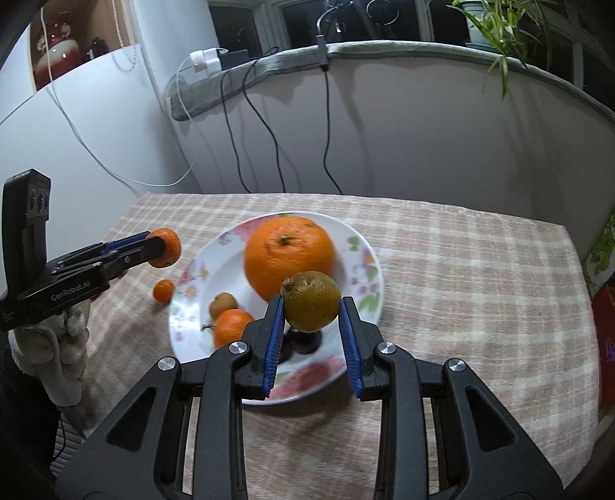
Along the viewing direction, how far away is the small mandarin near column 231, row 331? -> around 0.149 m
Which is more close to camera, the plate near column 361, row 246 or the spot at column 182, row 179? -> the plate near column 361, row 246
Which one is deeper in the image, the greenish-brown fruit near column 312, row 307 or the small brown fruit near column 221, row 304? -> the small brown fruit
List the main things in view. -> Fruit, a plate, grippers, a checked tablecloth, cables, a potted plant
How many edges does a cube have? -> A cube has twelve edges.
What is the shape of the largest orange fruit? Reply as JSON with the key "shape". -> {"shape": "round"}
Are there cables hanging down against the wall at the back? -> Yes, several cables hang down against the back wall.
